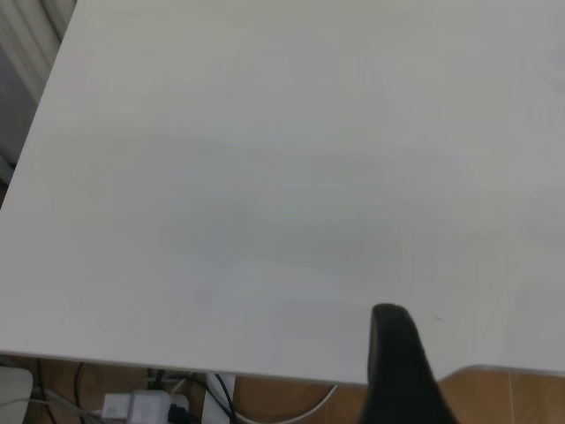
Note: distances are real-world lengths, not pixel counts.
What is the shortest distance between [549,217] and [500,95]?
149mm

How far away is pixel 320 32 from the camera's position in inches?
24.85

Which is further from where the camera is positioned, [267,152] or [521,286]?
[267,152]

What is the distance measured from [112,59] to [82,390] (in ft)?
3.792

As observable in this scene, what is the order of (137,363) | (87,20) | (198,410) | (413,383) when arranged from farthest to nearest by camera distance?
(198,410) → (87,20) → (137,363) → (413,383)

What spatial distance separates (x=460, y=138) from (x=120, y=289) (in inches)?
14.48

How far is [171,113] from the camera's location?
1.898ft

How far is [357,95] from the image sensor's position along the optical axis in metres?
0.589

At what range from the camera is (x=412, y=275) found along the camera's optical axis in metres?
0.495

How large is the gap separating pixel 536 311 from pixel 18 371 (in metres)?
1.395

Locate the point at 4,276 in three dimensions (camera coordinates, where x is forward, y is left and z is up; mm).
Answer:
(496, 258, -53)

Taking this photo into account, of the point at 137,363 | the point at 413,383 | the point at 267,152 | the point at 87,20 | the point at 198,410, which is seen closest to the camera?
the point at 413,383

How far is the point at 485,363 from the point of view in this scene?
45.8 cm

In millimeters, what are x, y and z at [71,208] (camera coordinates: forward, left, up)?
(528, 211, 10)

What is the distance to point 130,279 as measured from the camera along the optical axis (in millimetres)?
494

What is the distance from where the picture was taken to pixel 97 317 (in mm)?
478

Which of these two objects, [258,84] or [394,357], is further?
[258,84]

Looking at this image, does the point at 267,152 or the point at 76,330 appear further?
the point at 267,152

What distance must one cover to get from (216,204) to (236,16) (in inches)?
9.96

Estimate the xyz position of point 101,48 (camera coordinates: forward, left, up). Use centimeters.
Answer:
(62.2, 21.2, 19.4)

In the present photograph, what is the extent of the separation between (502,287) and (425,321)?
0.260 ft

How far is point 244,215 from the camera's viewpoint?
0.523 meters

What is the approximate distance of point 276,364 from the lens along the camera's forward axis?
459mm
